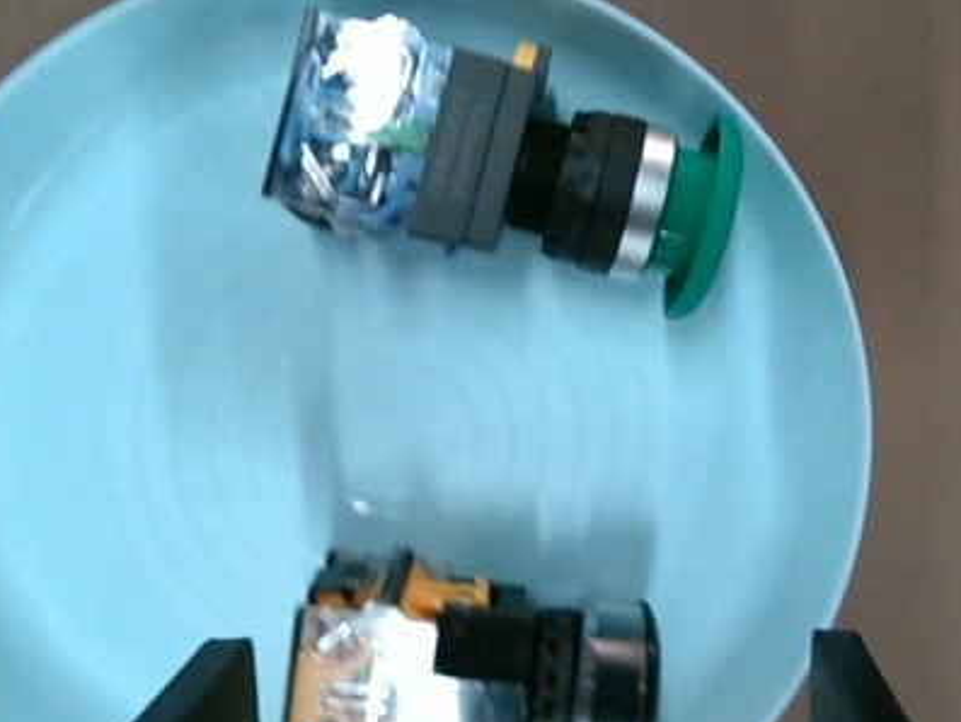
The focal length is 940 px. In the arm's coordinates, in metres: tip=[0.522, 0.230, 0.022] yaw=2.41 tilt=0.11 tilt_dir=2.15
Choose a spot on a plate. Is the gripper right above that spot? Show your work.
Plate: at (61, 434)
Going straight down, the gripper lands at: (536, 621)
Error right in the image ≈ -0.090 m
Error up in the image ≈ 0.036 m
Image right, in the arm's axes = (cos(yaw), sin(yaw)) = (cos(2.41), sin(2.41)) = (-0.744, 0.668)
Image up, in the arm's axes = (-sin(yaw), cos(yaw)) = (-0.668, -0.744)
Move = error right · image right + error up · image up = -0.090 · (-0.744, 0.668) + 0.036 · (-0.668, -0.744) = (0.043, -0.087) m
New position = tip + move = (0.522, 0.230) + (0.043, -0.087) = (0.565, 0.143) m
Length of the move = √(0.043² + (-0.087)²) = 0.097 m
Lined up (within 0.02 m)? 0.097 ≥ 0.02, so no
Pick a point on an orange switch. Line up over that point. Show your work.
Orange switch: at (470, 679)
Going straight down, the gripper lands at: (536, 621)
Error right in the image ≈ -0.012 m
Error up in the image ≈ -0.009 m
Image right, in the arm's axes = (cos(yaw), sin(yaw)) = (cos(2.41), sin(2.41)) = (-0.744, 0.668)
Image up, in the arm's axes = (-sin(yaw), cos(yaw)) = (-0.668, -0.744)
Move = error right · image right + error up · image up = -0.012 · (-0.744, 0.668) + (-0.009) · (-0.668, -0.744) = (0.015, -0.001) m
New position = tip + move = (0.522, 0.230) + (0.015, -0.001) = (0.537, 0.229) m
Length of the move = √(0.015² + (-0.001)²) = 0.015 m
Lined up before moving (within 0.02 m)? 0.015 < 0.02, so yes
